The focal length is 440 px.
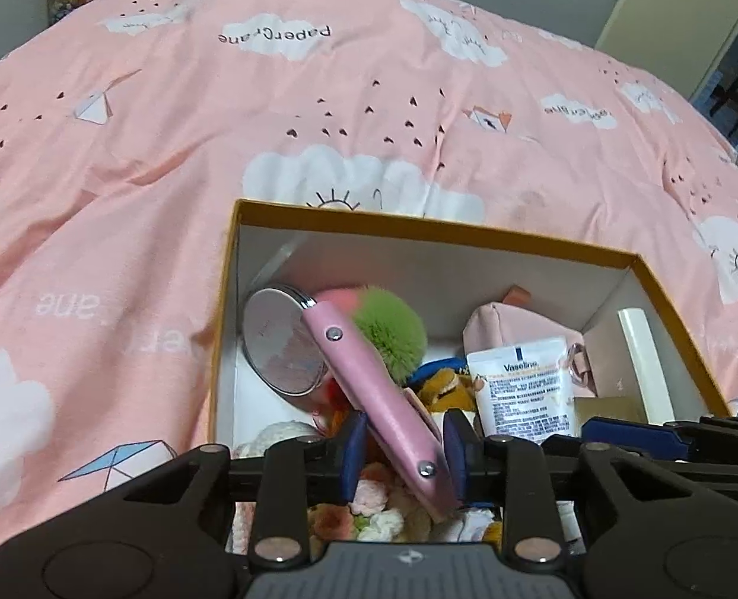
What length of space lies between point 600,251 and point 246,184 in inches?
11.07

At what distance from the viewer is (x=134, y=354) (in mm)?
247

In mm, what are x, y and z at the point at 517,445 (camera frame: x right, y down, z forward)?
(35, 35, 98)

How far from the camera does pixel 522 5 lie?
1631mm

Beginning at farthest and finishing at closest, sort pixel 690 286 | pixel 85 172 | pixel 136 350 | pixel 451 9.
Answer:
pixel 451 9
pixel 690 286
pixel 85 172
pixel 136 350

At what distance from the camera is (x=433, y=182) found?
43.1 cm

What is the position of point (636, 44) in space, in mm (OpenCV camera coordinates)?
(1302, -1310, 1650)

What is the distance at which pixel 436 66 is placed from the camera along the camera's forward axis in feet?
1.99

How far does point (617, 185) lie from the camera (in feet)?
1.45

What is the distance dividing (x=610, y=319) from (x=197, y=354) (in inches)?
11.34

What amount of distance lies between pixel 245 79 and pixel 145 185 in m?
0.23

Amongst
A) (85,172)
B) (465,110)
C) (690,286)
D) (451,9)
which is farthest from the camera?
(451,9)

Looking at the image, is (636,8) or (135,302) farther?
(636,8)

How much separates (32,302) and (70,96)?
0.35 meters

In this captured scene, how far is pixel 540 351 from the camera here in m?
0.25

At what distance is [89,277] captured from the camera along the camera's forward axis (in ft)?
0.80

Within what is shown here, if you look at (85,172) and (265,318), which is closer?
(265,318)

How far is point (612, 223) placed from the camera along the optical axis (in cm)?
38.7

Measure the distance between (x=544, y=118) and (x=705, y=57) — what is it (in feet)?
7.02

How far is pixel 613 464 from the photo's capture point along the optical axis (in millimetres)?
84

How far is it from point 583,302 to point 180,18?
715 mm

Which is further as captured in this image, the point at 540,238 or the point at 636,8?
the point at 636,8

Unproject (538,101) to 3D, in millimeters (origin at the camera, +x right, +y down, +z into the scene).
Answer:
(286, -348, 675)
